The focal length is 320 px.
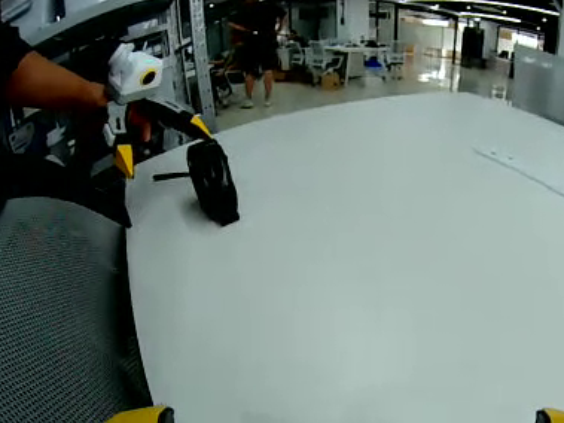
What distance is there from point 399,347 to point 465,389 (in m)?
0.06

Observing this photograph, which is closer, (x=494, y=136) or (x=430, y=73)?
(x=494, y=136)

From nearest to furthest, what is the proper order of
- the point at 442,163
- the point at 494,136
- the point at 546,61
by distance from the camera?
the point at 442,163
the point at 494,136
the point at 546,61

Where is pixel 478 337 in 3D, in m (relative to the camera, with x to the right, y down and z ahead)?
(0.145, 0.093, 0.188)

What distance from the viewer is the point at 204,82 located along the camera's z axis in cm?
114.1

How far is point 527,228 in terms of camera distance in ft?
0.92

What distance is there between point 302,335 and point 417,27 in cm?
631.3

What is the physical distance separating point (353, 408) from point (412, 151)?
0.41 meters

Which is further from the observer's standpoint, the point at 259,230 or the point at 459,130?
the point at 459,130

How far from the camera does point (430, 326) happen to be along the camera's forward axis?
0.21 m

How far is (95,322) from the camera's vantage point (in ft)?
0.82

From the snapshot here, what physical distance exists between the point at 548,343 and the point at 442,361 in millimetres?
97

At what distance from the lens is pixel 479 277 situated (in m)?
0.24

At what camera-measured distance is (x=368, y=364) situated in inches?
7.57

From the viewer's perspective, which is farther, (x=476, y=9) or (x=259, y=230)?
(x=476, y=9)

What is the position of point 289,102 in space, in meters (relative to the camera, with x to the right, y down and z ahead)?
(0.043, -1.351, 3.751)

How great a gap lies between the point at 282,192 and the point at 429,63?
5.69 meters

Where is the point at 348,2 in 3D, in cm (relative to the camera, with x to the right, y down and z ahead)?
(96.2, -393.5, 485.5)

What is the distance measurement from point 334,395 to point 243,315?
10.1 centimetres

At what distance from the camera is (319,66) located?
4.36m

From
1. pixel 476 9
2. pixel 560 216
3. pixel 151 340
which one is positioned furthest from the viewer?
pixel 476 9

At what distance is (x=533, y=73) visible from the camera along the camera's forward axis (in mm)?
815

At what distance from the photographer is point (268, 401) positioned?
0.595ft
